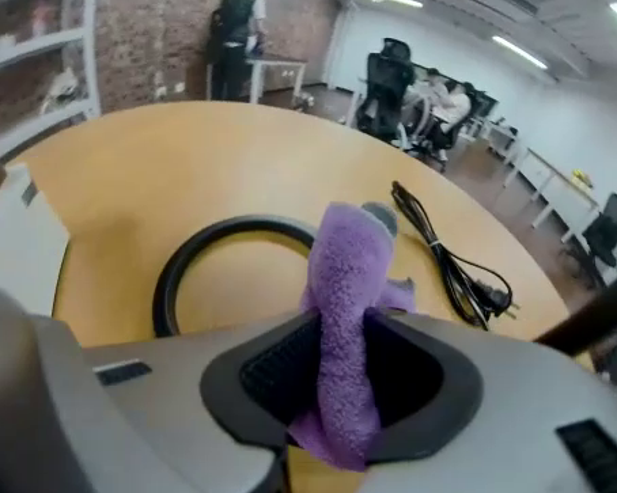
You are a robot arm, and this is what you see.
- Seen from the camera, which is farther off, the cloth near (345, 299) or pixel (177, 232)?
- Pixel (177, 232).
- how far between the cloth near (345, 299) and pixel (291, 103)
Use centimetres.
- 345.7 centimetres or so.
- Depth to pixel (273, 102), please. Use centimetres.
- About 264.7 centimetres from the camera.
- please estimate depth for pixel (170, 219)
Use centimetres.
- Estimated at 18.6 centimetres.
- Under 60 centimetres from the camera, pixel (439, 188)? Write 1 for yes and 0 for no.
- 1
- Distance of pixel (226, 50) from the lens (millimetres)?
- Maybe 1374 millimetres.
